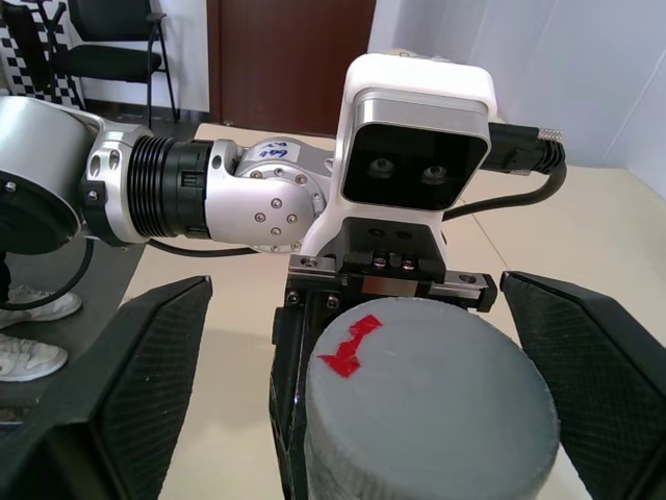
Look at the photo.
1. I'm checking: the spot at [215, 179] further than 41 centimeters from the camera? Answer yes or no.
no
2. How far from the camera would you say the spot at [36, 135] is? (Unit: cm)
19.3 centimeters
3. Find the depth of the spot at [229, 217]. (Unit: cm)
20.9 centimeters
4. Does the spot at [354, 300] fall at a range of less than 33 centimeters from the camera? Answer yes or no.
yes
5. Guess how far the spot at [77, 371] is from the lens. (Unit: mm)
61 millimeters
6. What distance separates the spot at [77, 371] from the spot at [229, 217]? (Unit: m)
0.152 meters
